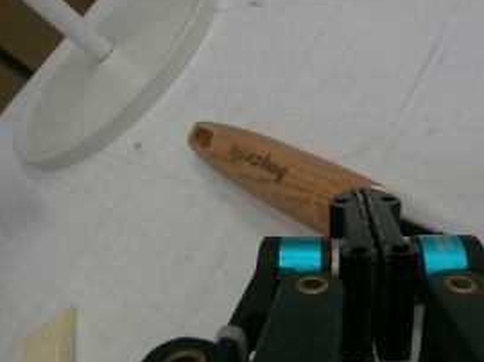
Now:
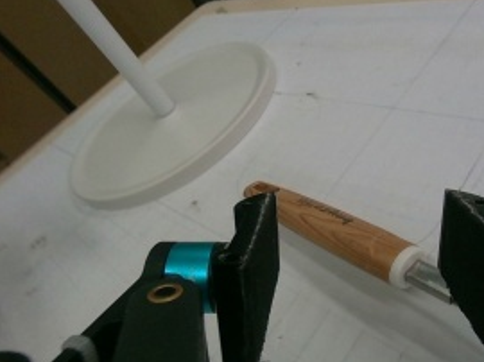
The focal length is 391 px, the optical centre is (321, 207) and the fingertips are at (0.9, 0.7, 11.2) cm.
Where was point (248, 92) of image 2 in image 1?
[186, 13]
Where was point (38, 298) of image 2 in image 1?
out of view
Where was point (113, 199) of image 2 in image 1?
[56, 156]
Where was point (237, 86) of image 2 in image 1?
[175, 10]
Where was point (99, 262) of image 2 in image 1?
[48, 226]
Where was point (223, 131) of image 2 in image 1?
[160, 61]
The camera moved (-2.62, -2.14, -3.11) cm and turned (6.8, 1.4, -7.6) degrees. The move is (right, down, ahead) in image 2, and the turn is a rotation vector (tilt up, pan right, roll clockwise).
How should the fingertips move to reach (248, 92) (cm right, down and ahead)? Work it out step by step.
In image 1: (186, 13)
Lens distortion: small
Without the rotation = (186, 13) rotated by (-6.8, -1.4, 7.6) degrees = (205, 51)
Shift in x = 205 - 248 = -43 px
Pixels from centre = 205 - 321 = -116 px
Depth = (focal length * move right - pixels from centre * move ahead) / shift = (391 * (-2.62) - (-116) * (-3.11)) / (-43) = (-1024.42 - 360.76) / (-43) = -1385.18 / (-43) = 32.2 cm
Right of the camera = (x - centre x) * depth / focal length = (248 - 321) * 32.2 / 391 = -6.0 cm
Down from the camera = (y - centre y) * depth / focal length = (92 - 207) * 32.2 / 391 = -9.5 cm
From the fingertips = (right, down, depth) - fingertips = (-6.0, -9.5, 32.2) - (0.9, 0.7, 11.2) = (-6.9, -10.2, 21.0) cm
Between the fingers? no
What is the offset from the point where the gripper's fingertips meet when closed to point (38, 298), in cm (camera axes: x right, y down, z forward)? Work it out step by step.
In image 1: out of view, so can't triangulate
Depth: about 27.0 cm
Right of the camera: about -19.7 cm
Down from the camera: about 6.4 cm
From the fingertips = (right, down, depth) - fingertips = (-19.7, 6.4, 27.0) - (0.9, 0.7, 11.2) = (-20.6, 5.7, 15.8) cm
Between the fingers? no
